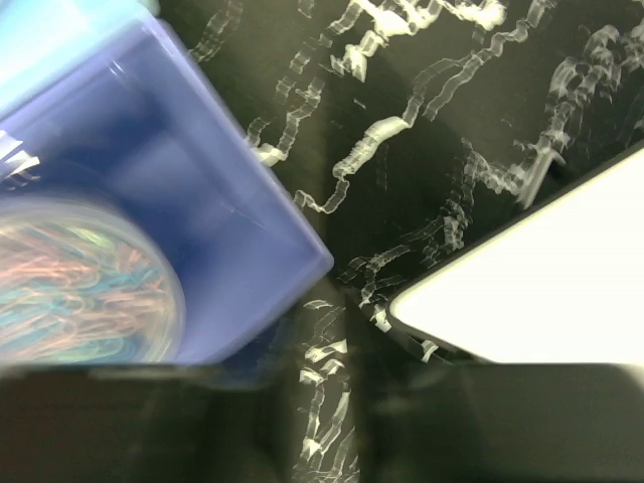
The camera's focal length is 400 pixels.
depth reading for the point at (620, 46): 29.0 cm
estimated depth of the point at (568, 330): 23.5 cm
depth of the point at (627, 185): 14.3 cm
